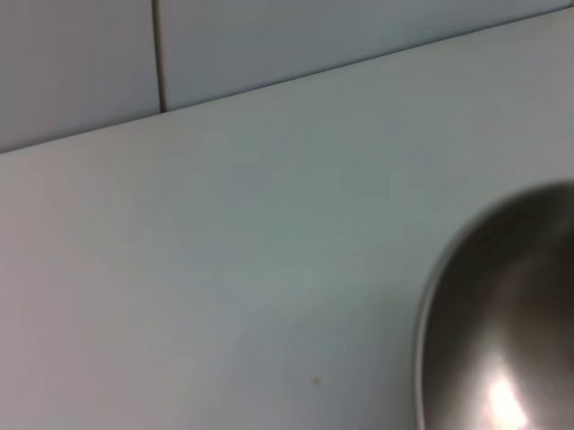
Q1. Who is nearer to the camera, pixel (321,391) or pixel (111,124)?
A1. pixel (321,391)

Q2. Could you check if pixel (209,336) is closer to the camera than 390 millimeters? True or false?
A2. true

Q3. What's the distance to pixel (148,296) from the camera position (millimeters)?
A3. 278

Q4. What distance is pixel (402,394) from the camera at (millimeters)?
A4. 261

